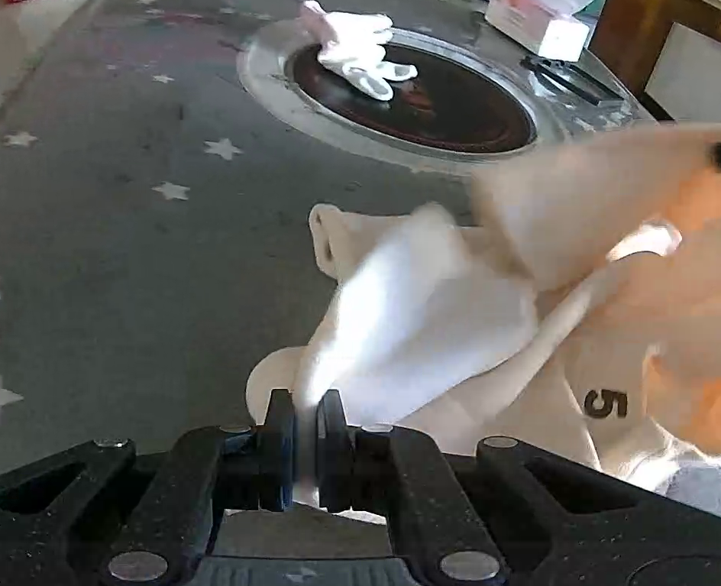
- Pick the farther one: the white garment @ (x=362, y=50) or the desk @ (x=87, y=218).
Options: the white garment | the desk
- the white garment
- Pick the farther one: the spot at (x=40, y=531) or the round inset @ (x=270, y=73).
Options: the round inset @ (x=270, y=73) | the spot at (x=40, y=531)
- the round inset @ (x=270, y=73)
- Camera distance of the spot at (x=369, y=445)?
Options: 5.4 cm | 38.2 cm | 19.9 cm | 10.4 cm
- 10.4 cm
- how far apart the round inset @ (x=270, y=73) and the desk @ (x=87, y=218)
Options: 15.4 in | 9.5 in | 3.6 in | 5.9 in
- 9.5 in
